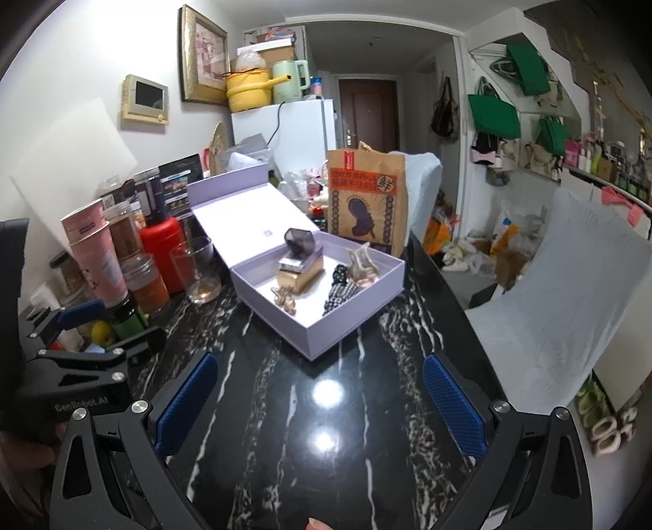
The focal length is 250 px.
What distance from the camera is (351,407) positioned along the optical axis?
260 millimetres

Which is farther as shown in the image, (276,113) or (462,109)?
(462,109)

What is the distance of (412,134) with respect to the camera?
2.929m

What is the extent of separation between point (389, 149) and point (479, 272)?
2.729 metres

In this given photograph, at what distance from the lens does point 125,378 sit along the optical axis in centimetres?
8.7

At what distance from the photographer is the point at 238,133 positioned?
106.1 centimetres

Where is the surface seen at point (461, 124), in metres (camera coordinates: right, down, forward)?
(1.110, -1.212, 1.482)

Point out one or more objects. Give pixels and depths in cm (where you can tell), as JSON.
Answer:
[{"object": "covered chair", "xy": [562, 294]}, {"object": "checked scrunchie", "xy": [340, 296]}, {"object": "small gold hair clip", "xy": [284, 300]}, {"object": "open lilac box", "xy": [351, 322], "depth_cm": 35.7}]

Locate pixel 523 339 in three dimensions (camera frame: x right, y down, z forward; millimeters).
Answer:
(624, 189, 571)

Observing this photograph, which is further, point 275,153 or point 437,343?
point 275,153

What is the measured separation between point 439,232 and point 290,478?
2.096m

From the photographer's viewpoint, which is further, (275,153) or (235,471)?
(275,153)

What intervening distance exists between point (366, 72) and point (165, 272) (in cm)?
407.8

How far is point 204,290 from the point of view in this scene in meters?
0.440

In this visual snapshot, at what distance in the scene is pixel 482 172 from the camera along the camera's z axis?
1651 mm

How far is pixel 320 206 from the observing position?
77.0 centimetres

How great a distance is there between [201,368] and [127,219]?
0.431m

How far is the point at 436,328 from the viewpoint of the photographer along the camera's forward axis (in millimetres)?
352
